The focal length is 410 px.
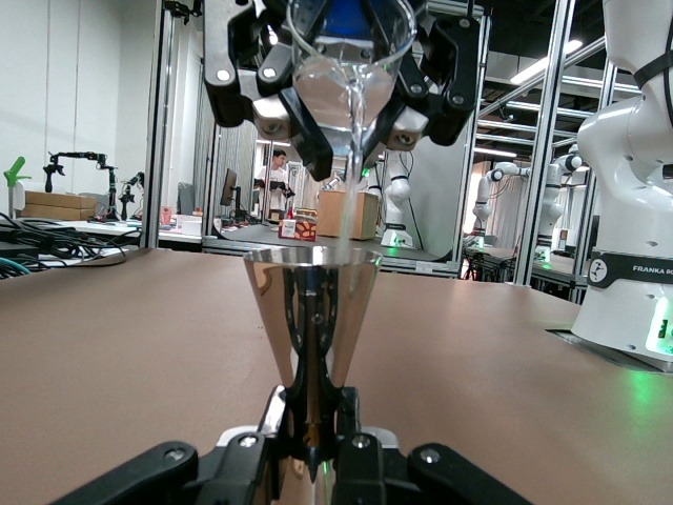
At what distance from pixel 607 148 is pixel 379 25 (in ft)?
1.93

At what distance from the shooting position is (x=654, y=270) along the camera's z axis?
56.8 cm

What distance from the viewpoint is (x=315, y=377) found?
122 mm

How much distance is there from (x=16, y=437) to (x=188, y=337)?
23.0 cm

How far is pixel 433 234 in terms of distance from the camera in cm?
235.6

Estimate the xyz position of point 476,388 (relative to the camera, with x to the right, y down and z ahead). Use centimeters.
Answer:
(14.2, 13.7, 42.2)

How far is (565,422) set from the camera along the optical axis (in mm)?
365

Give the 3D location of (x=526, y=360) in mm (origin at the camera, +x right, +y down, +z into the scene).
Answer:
(246, 136, 535)

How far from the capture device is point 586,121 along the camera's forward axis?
0.69m

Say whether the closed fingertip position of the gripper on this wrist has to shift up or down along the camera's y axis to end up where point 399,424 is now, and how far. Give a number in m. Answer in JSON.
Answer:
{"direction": "down", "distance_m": 0.074}

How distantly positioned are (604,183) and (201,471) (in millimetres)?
719

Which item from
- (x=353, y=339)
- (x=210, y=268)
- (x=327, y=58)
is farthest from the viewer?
(x=210, y=268)

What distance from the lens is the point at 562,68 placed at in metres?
1.22

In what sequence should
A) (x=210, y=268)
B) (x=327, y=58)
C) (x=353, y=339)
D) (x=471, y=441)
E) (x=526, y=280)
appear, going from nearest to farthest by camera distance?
(x=353, y=339) → (x=327, y=58) → (x=471, y=441) → (x=210, y=268) → (x=526, y=280)

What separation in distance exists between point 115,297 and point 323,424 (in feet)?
1.99

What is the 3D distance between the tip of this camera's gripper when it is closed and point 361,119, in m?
0.14

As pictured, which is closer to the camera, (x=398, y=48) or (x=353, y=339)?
(x=353, y=339)

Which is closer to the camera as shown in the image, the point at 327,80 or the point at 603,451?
the point at 327,80

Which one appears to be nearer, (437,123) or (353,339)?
(353,339)

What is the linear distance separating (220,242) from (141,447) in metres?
1.56

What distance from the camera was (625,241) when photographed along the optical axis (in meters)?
0.60

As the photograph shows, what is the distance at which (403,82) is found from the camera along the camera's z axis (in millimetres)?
217

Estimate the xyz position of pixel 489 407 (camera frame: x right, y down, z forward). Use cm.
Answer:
(14.0, 14.2, 38.1)

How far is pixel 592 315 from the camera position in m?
0.64

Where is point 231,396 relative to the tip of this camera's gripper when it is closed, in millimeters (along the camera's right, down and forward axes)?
(-82, 56, 183)

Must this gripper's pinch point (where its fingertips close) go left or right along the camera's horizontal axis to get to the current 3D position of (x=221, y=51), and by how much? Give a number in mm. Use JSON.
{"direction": "left", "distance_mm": 50}

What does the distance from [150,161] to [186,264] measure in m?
0.37
